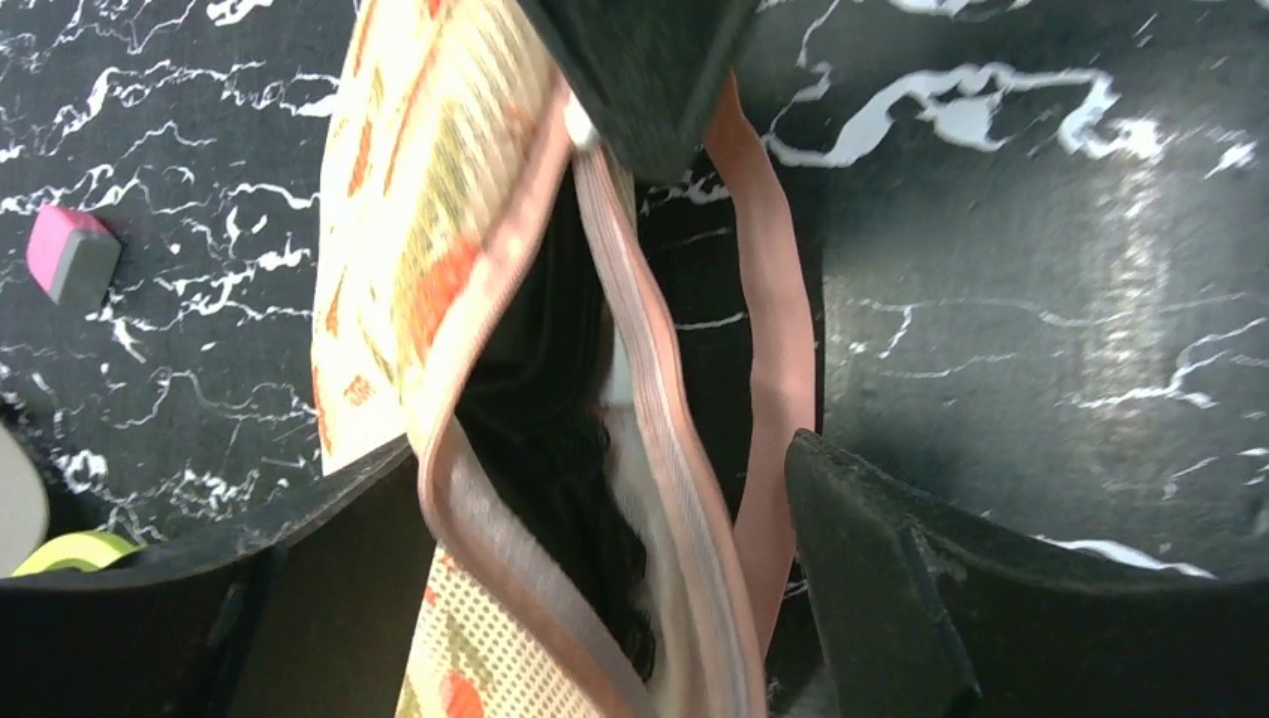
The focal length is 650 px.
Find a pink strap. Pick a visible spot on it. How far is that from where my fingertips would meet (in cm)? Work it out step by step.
Where the fingertips would meet: at (614, 447), depth ≈ 14.9 cm
Pink strap: at (781, 380), depth ≈ 19.4 cm
Forward = object depth − fingertip depth = 19.4 − 14.9 = 4.5 cm
Right of the fingertips ≈ 5.0 cm
Down from the fingertips ≈ -1.4 cm
Straight-line distance = √(forward² + right² + down²) = √(4.5² + 5.0² + (-1.4)²) = 6.9 cm
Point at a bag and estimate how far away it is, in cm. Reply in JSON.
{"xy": [460, 123], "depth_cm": 11.7}
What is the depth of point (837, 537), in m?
0.113
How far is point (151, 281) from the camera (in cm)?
34.2
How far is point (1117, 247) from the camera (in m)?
0.162
